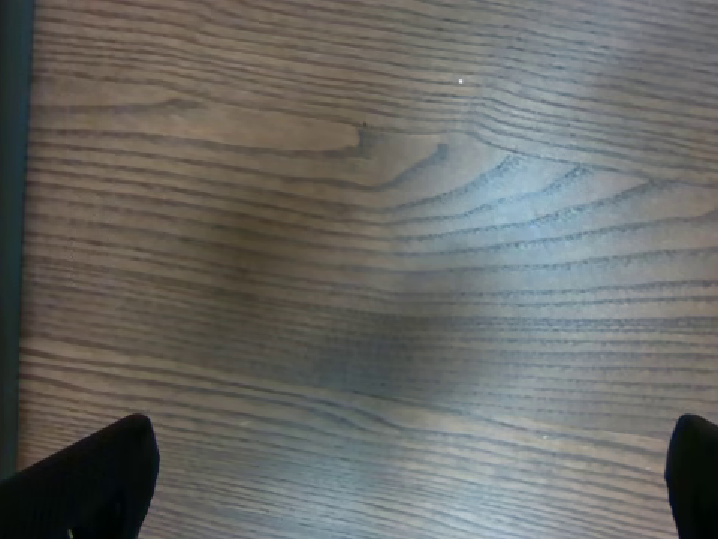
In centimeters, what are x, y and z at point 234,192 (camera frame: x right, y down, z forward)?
(-5.6, -3.5, 22.8)

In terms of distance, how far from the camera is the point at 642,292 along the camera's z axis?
0.696ft

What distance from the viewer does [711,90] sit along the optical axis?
0.648 ft

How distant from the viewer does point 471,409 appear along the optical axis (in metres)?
0.229

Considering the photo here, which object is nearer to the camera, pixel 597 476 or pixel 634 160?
pixel 634 160

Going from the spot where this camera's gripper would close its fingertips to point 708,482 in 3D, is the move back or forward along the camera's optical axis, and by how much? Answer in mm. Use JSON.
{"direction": "back", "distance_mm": 24}

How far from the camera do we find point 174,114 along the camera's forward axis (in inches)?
8.90

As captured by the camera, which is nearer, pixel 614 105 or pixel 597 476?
pixel 614 105

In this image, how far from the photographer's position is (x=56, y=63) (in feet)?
0.750

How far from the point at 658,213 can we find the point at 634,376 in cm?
7.7

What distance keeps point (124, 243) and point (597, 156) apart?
0.220 m

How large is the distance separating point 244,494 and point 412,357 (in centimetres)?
11.0

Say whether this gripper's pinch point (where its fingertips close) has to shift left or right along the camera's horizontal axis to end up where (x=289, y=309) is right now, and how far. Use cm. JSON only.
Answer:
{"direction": "left", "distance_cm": 4.0}

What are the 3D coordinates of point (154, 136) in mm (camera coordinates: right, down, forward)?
(-92, -60, 228)

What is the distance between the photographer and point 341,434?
0.780ft

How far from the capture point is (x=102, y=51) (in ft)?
0.741

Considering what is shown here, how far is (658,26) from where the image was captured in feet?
0.646

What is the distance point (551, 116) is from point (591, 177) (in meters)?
0.033

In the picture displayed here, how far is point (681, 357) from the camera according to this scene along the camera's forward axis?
0.701ft

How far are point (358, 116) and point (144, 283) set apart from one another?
0.417 feet

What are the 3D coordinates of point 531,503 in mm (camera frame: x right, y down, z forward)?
(85, 116, 232)

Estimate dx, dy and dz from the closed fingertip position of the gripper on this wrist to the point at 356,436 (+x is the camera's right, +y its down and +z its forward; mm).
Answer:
(-9, 47, 142)

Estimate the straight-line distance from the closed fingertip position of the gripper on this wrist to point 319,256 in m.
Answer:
0.141

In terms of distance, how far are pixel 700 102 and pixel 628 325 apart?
10.4cm
